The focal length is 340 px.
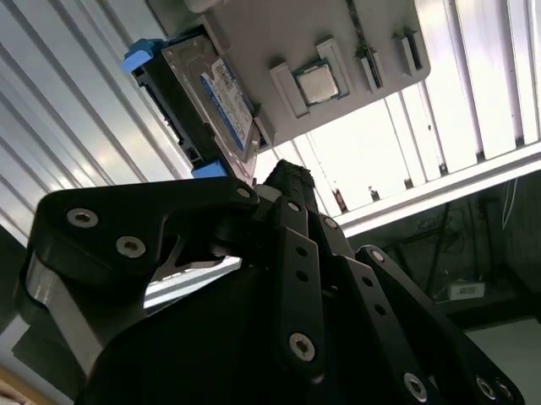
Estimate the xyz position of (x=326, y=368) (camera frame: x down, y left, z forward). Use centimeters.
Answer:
(3.6, -1.2, 7.2)

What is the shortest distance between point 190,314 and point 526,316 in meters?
2.06

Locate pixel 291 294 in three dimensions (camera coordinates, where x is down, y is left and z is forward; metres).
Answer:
(0.023, -0.005, 0.079)

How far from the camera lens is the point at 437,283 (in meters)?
1.53

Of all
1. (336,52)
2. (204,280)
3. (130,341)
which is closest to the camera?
(130,341)

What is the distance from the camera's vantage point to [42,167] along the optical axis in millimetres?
392

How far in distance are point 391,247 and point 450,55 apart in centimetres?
122.2

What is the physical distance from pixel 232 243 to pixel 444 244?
1518 millimetres

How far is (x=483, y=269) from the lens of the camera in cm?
148.1

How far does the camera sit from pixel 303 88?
1.058 ft

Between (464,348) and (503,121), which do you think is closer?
(464,348)

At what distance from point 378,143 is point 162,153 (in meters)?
0.24

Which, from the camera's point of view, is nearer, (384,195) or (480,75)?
(480,75)

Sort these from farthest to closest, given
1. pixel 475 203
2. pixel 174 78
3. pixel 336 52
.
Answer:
pixel 475 203, pixel 336 52, pixel 174 78

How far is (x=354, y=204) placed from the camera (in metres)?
0.40

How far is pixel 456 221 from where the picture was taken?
1.36 meters

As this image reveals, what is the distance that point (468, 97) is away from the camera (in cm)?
33.5

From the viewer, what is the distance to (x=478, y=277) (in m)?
1.51

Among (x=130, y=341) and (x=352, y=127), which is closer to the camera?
(x=130, y=341)

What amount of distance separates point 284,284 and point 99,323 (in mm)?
41

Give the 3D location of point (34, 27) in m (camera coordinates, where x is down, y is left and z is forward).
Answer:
(-0.164, 0.223, 0.315)

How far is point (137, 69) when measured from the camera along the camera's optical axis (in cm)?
18.5

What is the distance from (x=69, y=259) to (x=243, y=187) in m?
0.06
